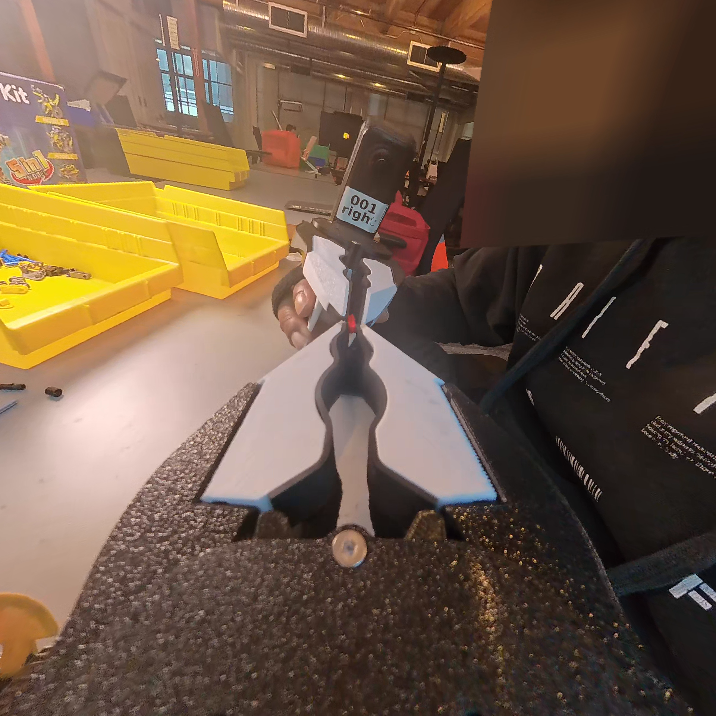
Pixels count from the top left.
Seen from the camera, of the spot at column 330, row 63 and the spot at column 440, row 418 the further one is the spot at column 330, row 63.
From the lens, the spot at column 317, row 8 is about 442.7 centimeters away.
The distance of the spot at column 317, row 8 from the spot at column 555, row 375 is about 669.1 centimeters.
The estimated depth of the spot at column 555, row 375 from the camera is 24.4 centimeters.
Comparing the spot at column 652, row 398 and the spot at column 500, row 370, the more distant object is the spot at column 500, row 370.
The distance of the spot at column 462, row 495 from the spot at column 500, row 370 is about 52.6 centimeters.
In this image, the depth of the spot at column 462, row 495 is roughly 6.5 centimeters.
